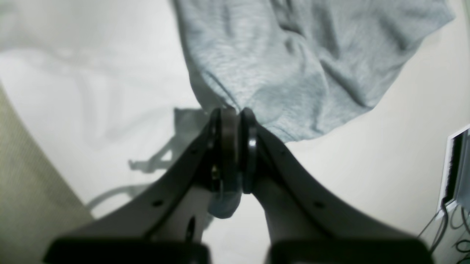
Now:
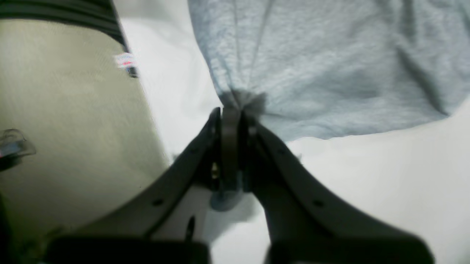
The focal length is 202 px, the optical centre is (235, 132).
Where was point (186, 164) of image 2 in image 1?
on the gripper
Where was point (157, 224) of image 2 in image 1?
on the gripper
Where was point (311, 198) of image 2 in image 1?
on the gripper
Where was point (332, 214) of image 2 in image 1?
on the gripper
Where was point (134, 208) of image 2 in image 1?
on the gripper
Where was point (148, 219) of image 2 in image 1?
on the gripper
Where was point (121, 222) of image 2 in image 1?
on the gripper
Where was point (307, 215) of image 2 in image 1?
on the gripper
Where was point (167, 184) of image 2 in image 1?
on the gripper
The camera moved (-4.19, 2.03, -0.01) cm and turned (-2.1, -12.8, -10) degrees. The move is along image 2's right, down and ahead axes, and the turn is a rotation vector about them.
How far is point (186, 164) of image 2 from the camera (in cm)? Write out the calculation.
In image 1: it moves with the camera, so can't triangulate
Depth by eye ~ 7.8 cm
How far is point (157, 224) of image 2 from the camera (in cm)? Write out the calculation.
In image 1: it moves with the camera, so can't triangulate
Depth by eye ~ 5.0 cm
